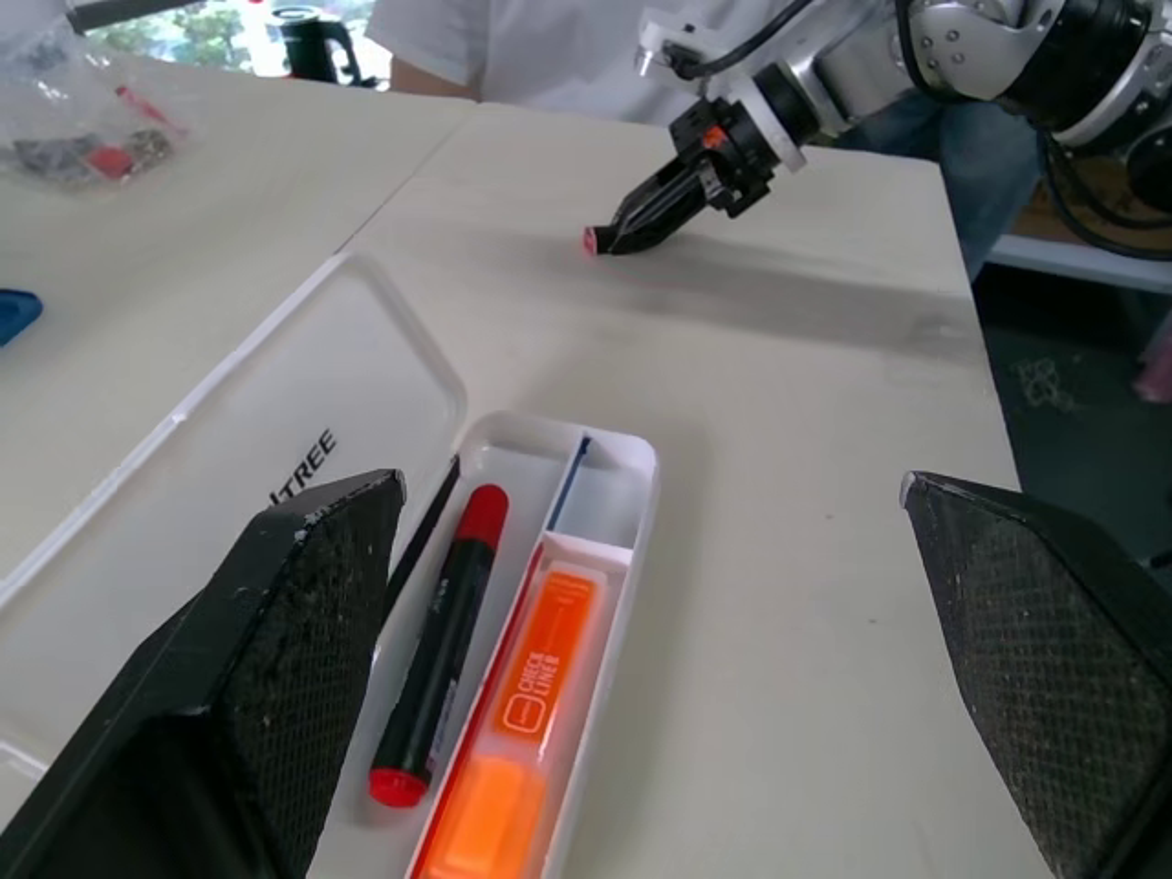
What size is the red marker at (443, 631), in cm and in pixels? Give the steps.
Real span ≈ 12.1 cm
Opposite edges: (391, 804), (487, 486)
Span in pixels = sqrt((487 - 391)^2 + (804 - 486)^2) = 332 px
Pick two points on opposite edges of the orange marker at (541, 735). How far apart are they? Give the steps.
Real span ≈ 3.0 cm
Opposite edges: (485, 716), (574, 747)
Span in pixels = sqrt((574 - 485)^2 + (747 - 716)^2) = 94 px
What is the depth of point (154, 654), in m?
0.061
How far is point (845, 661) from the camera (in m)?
0.265
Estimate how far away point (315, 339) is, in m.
0.257
